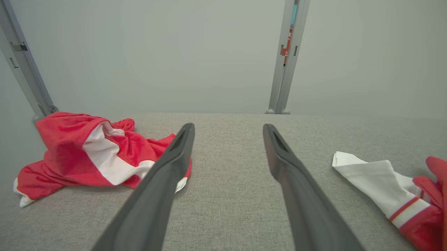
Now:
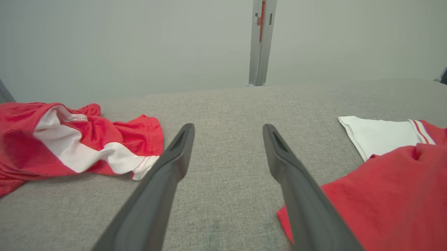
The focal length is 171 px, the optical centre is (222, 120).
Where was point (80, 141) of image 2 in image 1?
[117, 154]
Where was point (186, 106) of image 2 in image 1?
[212, 129]
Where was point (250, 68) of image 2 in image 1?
[272, 94]
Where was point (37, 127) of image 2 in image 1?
[87, 140]
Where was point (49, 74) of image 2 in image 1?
[86, 82]
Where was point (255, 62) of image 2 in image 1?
[277, 89]
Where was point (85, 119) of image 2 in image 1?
[123, 134]
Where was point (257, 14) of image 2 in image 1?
[282, 46]
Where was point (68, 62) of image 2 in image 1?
[105, 74]
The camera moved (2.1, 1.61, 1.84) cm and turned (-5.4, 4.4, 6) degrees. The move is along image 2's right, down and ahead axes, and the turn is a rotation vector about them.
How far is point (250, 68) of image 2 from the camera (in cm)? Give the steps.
Match in image 1: (272, 94)
Lens distortion: small
Without the rotation = (272, 94) rotated by (5.4, -4.4, -6) degrees = (255, 73)
Parallax in x = 255 − 250 = 5 px, too small to triangulate
Depth ≈ 67.6 cm
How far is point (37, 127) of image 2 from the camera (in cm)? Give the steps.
Match in image 1: (87, 140)
Lens distortion: too large to triangulate
Depth ≈ 17.1 cm
